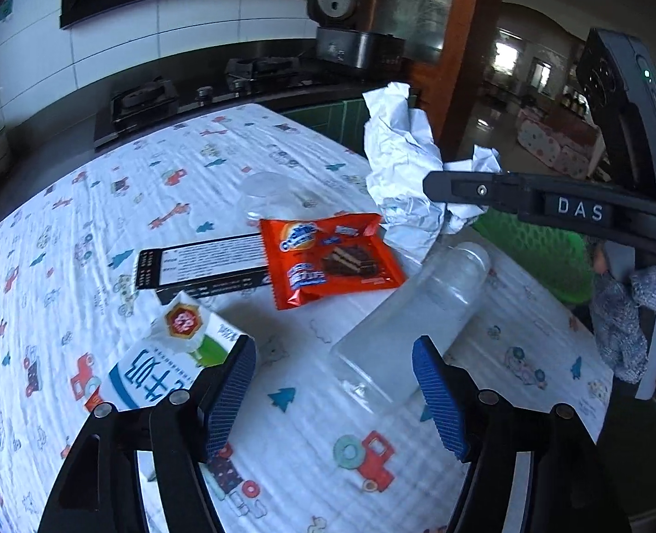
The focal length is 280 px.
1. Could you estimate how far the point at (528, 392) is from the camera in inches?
~6.9 inches
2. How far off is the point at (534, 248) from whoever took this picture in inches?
~18.3 inches
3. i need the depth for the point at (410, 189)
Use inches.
~6.7 inches
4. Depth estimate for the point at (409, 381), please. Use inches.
~6.2 inches
